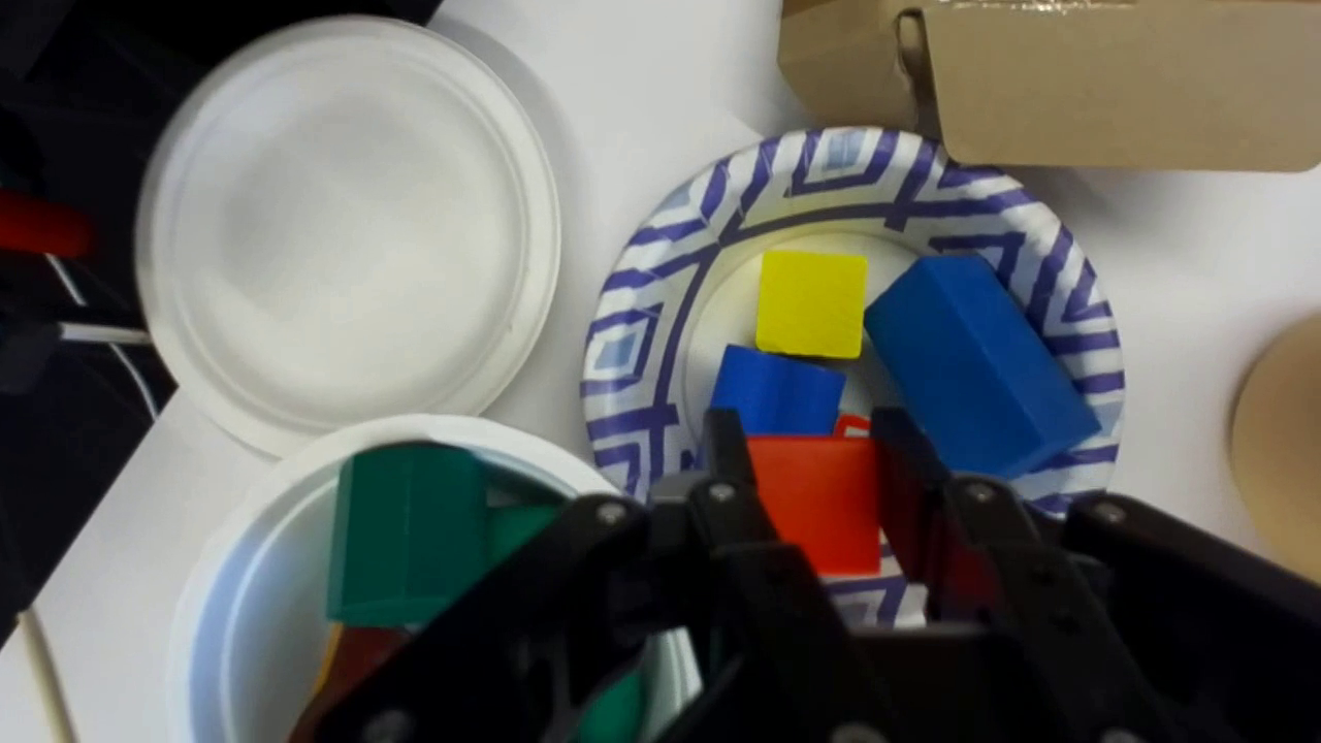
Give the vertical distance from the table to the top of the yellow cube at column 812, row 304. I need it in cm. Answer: 3.2 cm
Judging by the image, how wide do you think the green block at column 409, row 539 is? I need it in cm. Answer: 3.8 cm
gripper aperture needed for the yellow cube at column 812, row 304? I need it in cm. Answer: 3.0 cm
